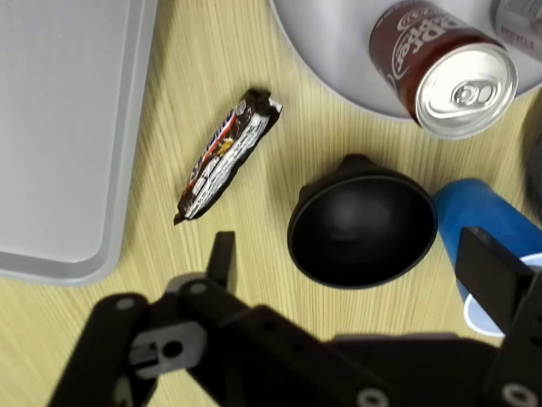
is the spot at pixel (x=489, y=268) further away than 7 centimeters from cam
Yes.

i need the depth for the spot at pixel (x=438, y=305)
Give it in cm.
48.6 centimeters.

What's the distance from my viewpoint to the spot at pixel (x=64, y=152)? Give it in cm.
34.1 centimeters.

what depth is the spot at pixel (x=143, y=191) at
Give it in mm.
371 millimeters.

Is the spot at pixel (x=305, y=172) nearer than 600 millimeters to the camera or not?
Yes.

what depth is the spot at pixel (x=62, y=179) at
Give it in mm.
357 millimeters.

